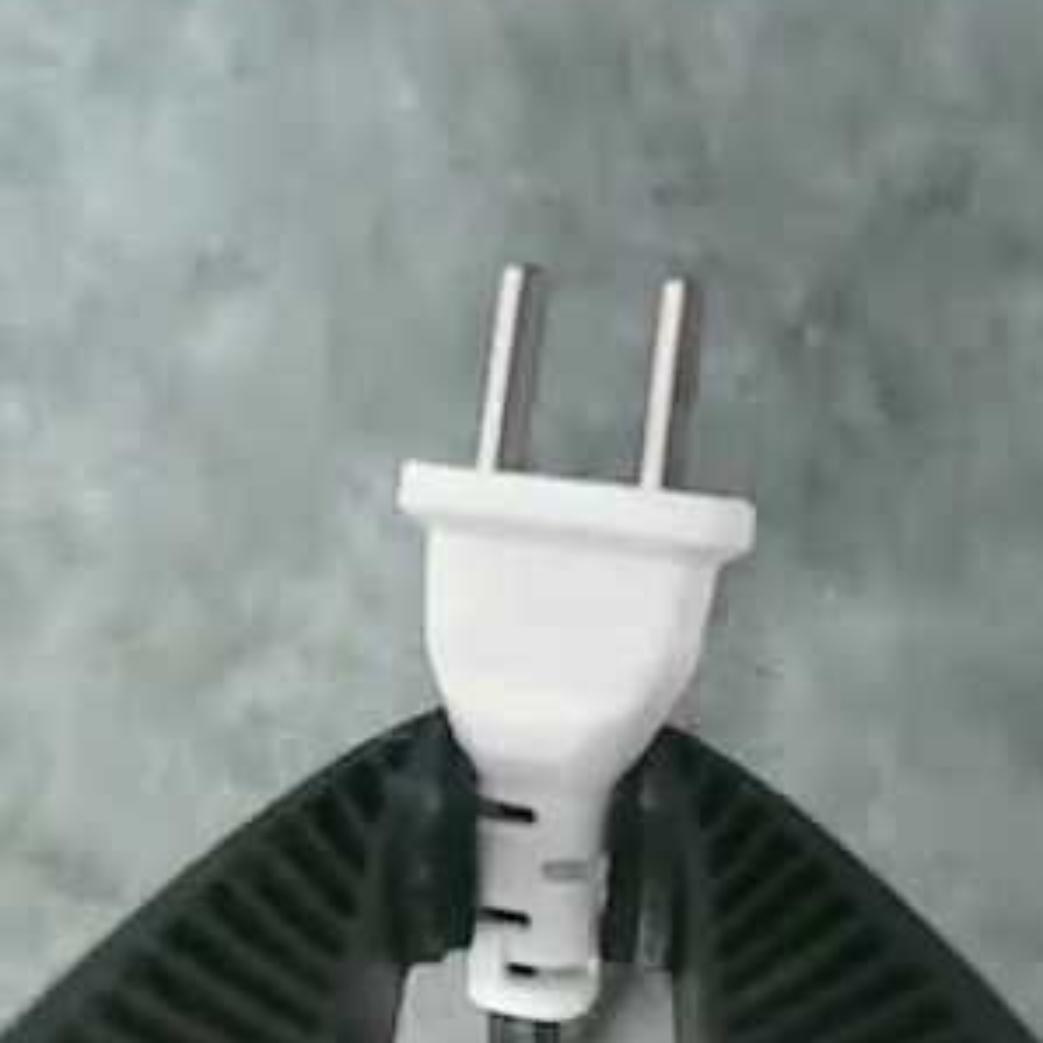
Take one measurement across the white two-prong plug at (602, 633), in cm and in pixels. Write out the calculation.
Actual size ≈ 2.1 cm
Edges: (430, 661), (710, 616)
Size in pixels = √((710 − 430)² + (661 − 616)²) = 284 px
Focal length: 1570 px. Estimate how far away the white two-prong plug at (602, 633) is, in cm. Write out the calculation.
Depth = focal length × actual size / size in pixels = 1570 × 2.1 / 284 = 11.6 cm
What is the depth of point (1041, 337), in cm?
13.4
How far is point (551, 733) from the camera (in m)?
0.117
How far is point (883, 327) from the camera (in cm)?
13.6
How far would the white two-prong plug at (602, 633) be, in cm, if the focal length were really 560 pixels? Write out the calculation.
Depth = focal length × actual size / size in pixels = 560 × 2.1 / 284 = 4.1 cm
